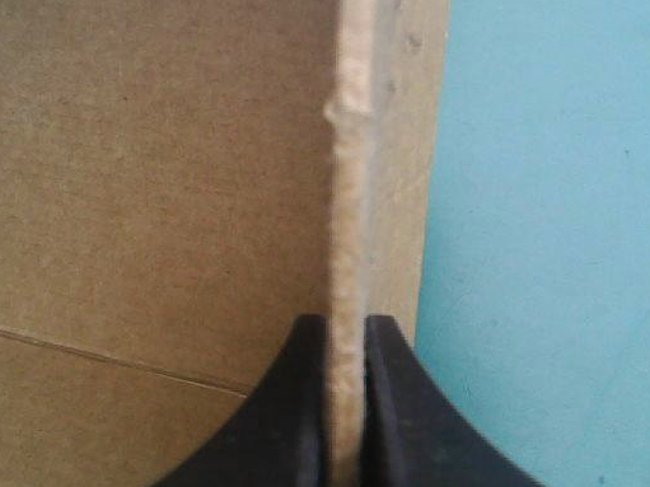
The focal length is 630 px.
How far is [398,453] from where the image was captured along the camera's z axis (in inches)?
3.02

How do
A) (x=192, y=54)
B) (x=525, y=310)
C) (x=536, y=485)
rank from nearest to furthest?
1. (x=536, y=485)
2. (x=192, y=54)
3. (x=525, y=310)

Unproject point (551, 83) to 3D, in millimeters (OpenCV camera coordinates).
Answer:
(134, -95, 364)

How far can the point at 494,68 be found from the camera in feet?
1.22

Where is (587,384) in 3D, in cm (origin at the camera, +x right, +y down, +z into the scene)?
(13.6, 7.3, 33.1)

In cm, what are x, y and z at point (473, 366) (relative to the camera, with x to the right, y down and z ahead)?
(8.0, 6.6, 34.3)

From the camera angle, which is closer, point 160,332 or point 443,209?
point 160,332

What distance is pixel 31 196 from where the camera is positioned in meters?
0.19

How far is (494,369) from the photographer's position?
1.117 ft

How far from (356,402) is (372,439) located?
0.01m

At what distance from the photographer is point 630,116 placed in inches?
13.84

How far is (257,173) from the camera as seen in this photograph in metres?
0.18

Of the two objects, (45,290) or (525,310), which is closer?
(45,290)

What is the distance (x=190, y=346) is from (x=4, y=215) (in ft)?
0.23

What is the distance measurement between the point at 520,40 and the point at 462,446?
344 mm

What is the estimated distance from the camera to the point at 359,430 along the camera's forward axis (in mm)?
104

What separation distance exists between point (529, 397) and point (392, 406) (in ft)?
0.89

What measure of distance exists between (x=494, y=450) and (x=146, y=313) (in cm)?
14.2

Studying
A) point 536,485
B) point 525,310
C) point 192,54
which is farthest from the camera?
point 525,310

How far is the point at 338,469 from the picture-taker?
10.2cm

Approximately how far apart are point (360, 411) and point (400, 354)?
11mm

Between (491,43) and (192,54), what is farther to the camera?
(491,43)

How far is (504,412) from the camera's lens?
336 mm
